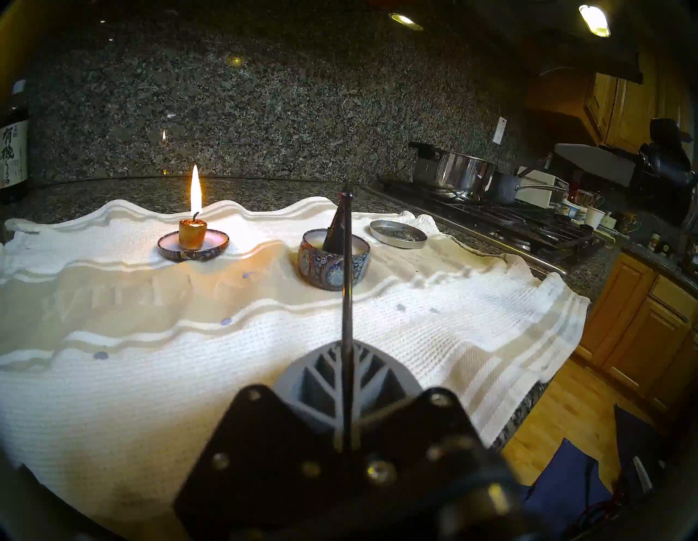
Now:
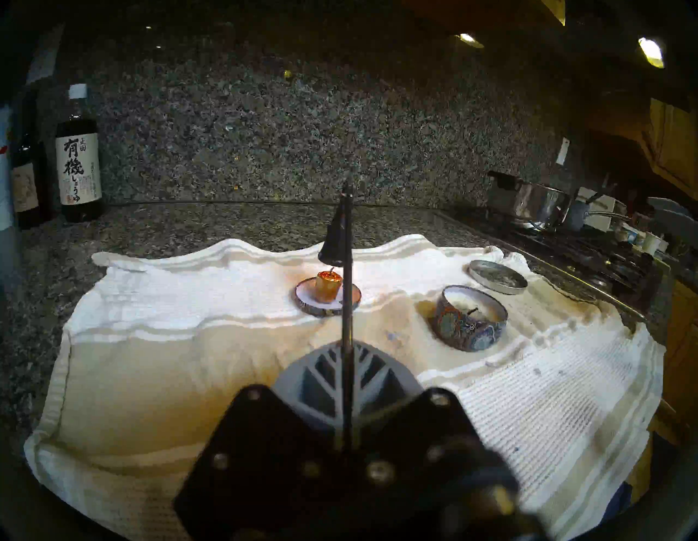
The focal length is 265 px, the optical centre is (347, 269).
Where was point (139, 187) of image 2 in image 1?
[59, 168]
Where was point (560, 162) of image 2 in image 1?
[496, 141]
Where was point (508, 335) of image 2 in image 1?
[379, 276]
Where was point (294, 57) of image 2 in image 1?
[207, 32]
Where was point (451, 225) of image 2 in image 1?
[374, 197]
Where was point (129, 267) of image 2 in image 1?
[27, 230]
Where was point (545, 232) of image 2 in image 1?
[469, 201]
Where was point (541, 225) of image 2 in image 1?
[464, 194]
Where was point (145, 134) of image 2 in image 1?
[66, 117]
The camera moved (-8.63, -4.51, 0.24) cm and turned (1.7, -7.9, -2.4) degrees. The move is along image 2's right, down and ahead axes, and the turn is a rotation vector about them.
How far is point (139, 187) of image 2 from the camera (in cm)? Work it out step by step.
In image 1: (59, 168)
Lens distortion: too large to triangulate
Depth ≈ 41.7 cm
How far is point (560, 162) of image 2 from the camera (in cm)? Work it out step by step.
In image 1: (496, 141)
Lens distortion: too large to triangulate
Depth ≈ 98.5 cm
